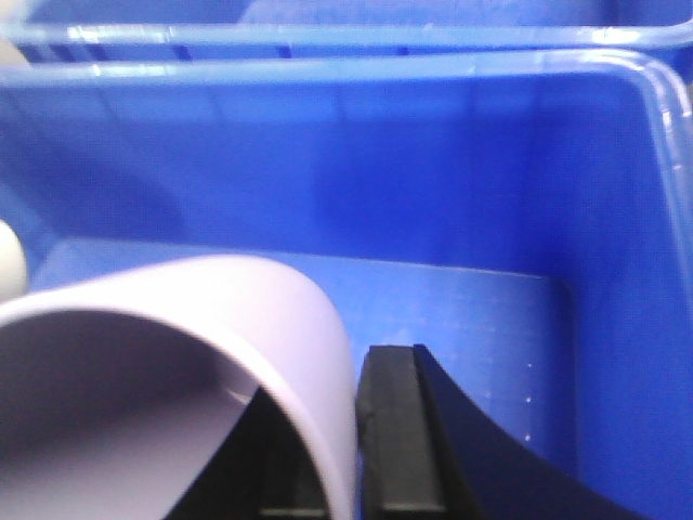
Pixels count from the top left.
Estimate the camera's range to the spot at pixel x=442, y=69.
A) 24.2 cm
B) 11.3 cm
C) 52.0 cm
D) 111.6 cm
A) 24.2 cm
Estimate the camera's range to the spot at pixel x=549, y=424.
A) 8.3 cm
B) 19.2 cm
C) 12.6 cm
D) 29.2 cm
D) 29.2 cm
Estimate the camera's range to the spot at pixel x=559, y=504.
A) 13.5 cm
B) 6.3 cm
B) 6.3 cm
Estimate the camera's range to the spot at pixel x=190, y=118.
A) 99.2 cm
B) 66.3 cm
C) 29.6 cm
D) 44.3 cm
C) 29.6 cm
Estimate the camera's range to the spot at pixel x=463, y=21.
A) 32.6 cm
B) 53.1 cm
B) 53.1 cm
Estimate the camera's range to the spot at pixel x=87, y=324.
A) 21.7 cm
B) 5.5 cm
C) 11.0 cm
C) 11.0 cm
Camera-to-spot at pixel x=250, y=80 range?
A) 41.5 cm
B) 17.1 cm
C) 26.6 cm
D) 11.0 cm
C) 26.6 cm
